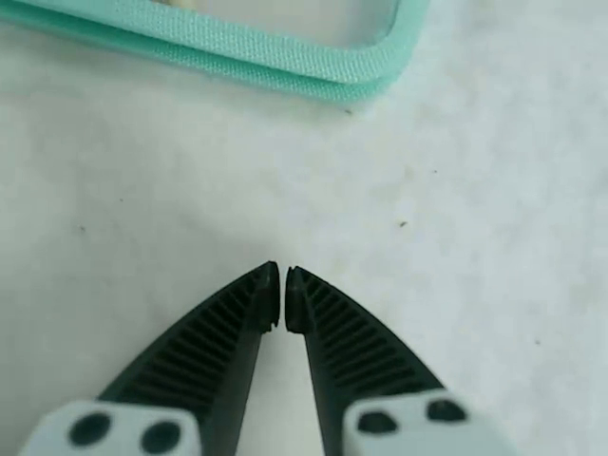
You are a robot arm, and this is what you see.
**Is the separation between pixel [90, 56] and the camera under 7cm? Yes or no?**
no

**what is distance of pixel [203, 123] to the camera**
The depth is 16cm.

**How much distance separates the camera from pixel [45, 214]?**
It's 15cm away.

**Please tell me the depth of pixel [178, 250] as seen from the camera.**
Pixel [178, 250] sits about 15cm away.

